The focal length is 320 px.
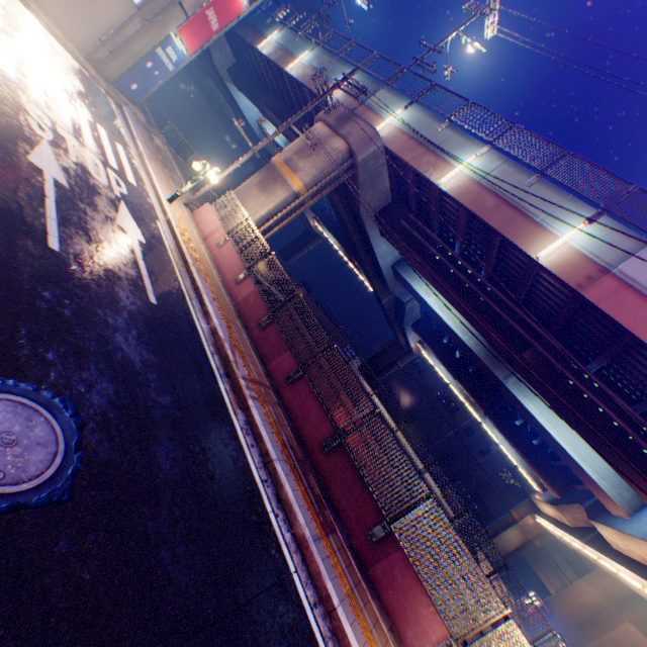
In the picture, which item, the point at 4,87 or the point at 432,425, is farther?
the point at 432,425

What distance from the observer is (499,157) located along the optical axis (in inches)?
508

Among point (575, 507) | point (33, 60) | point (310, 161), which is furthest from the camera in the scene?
point (575, 507)

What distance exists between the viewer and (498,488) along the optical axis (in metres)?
42.1

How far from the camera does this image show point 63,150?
8188mm

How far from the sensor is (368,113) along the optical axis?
16.8 m

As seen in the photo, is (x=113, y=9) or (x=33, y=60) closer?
(x=33, y=60)

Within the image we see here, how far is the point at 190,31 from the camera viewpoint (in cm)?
1892

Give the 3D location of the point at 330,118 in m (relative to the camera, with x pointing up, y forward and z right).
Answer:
(10.36, 16.38, 0.33)

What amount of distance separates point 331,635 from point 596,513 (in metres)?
18.4

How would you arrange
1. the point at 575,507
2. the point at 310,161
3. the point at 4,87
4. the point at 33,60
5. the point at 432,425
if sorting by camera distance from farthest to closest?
the point at 432,425 > the point at 575,507 > the point at 310,161 > the point at 33,60 > the point at 4,87

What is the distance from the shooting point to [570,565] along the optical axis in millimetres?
37500

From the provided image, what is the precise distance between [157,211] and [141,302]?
6454 millimetres

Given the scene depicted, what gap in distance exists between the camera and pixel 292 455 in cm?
801

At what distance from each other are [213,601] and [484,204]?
1378 cm

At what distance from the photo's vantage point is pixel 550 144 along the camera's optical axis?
12188 millimetres

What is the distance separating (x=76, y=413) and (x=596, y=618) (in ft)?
109

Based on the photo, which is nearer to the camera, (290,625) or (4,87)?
(290,625)

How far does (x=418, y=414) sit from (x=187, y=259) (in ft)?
150

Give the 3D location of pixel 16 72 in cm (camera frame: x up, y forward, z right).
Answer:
(679, 874, -829)

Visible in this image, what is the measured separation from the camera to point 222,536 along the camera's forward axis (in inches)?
184

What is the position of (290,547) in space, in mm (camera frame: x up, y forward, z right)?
(-4086, 5902, -599)

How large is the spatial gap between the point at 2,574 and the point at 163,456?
2.17m
